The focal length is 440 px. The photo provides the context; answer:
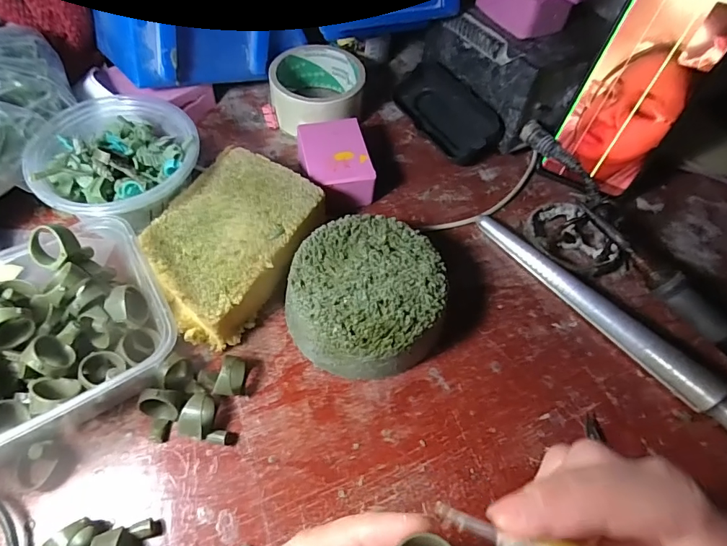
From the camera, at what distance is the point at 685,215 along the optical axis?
39.4 cm

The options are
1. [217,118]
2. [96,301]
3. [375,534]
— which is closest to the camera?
[375,534]

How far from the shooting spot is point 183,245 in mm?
286

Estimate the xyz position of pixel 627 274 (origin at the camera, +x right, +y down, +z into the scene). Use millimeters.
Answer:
(197, 1, 352)

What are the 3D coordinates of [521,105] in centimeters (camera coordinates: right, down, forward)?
(12.4, -13.3, 36.3)

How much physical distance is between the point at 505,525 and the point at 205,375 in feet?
0.68

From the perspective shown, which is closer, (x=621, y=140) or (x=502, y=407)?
(x=502, y=407)

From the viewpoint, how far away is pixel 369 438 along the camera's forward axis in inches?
10.81

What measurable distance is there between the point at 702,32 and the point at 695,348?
0.21 meters

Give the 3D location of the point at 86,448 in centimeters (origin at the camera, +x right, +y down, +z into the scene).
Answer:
(-16.8, 10.6, 25.3)

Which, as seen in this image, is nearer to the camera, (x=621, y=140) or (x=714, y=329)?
(x=714, y=329)

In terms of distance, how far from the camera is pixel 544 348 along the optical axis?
0.32 meters

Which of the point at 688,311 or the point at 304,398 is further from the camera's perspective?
the point at 688,311

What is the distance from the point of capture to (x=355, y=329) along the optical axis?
10.45 inches

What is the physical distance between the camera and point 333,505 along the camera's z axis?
251 mm

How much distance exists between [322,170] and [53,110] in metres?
0.20

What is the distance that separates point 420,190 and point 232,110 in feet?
0.66

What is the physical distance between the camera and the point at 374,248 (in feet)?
0.97

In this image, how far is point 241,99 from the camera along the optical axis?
17.06 inches

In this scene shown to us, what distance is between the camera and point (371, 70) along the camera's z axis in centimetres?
43.6

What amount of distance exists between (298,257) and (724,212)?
358mm

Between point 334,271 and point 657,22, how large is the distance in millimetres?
278

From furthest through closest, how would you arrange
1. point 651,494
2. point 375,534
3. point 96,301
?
point 96,301 > point 375,534 > point 651,494
